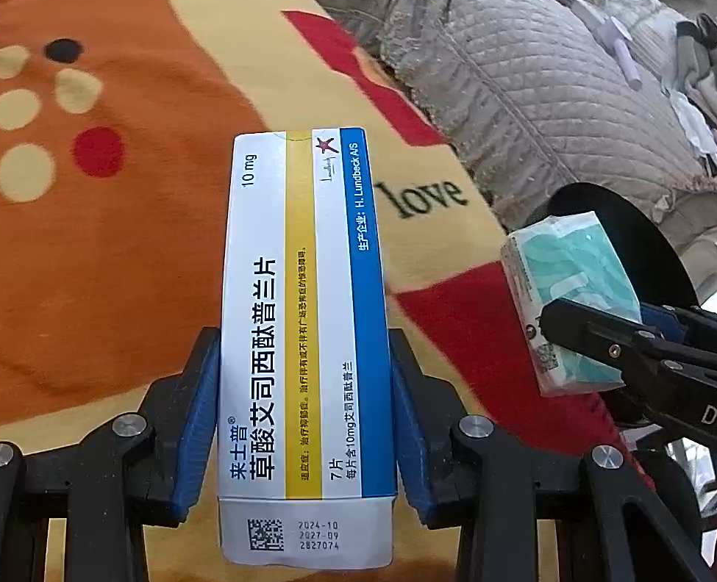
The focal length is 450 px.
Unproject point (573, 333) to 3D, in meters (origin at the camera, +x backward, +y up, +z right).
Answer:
(-0.168, -0.019, 0.087)

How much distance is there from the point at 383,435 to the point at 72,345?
12.2 cm

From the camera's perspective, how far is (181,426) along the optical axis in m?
0.080

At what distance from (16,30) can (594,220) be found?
383 mm

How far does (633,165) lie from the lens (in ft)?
2.125

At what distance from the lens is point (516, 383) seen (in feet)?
0.634

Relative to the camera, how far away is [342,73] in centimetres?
27.2

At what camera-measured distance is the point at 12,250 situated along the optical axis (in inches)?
6.02

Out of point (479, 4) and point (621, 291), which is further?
point (479, 4)

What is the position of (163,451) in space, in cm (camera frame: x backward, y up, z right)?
(-7.4, -3.0, -3.4)

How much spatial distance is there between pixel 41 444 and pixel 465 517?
14.1 cm

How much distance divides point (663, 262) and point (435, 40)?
32.57 inches

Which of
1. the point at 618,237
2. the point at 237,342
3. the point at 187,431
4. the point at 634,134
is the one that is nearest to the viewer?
the point at 187,431

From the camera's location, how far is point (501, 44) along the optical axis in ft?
2.641

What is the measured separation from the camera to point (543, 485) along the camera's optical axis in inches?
2.98

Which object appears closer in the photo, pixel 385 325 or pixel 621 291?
pixel 385 325

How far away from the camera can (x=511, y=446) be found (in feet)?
0.263

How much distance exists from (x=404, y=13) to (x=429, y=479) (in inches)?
44.94

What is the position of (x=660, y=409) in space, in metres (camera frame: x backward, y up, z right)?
(-0.116, -0.040, 0.095)

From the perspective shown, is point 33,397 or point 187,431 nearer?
point 187,431

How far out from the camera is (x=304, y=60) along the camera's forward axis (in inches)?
10.59

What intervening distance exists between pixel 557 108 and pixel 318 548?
0.837m

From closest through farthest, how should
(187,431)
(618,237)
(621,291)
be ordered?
(187,431)
(621,291)
(618,237)
